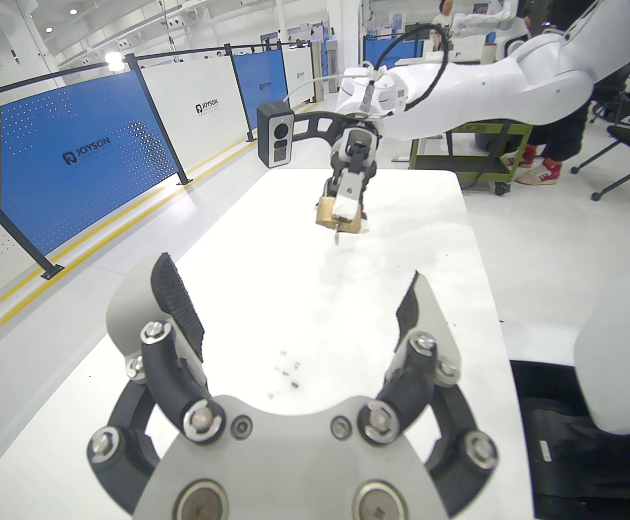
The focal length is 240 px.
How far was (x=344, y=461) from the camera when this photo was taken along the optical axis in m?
0.05

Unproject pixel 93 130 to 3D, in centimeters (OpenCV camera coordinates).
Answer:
(-156.7, -101.3, 168.7)

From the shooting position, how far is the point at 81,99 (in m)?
1.56

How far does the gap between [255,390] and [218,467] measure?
0.27 m

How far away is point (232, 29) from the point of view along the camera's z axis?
13.481ft

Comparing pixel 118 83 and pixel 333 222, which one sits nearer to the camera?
pixel 333 222

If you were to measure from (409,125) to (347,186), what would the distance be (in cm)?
20.0

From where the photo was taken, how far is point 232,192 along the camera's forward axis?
2.29 metres

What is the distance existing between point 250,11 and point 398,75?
18.823 ft

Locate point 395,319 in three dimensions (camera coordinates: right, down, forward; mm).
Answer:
(143, 83, 341)

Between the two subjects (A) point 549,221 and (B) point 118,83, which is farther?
(B) point 118,83

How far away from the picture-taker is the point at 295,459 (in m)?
0.05

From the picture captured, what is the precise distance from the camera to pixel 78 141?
5.281 feet

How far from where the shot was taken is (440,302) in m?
0.35

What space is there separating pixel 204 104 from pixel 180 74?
0.39m

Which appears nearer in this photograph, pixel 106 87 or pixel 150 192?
pixel 106 87

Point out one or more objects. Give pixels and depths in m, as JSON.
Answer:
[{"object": "lock", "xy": [327, 216], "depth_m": 0.228}]

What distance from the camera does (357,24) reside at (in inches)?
161.67
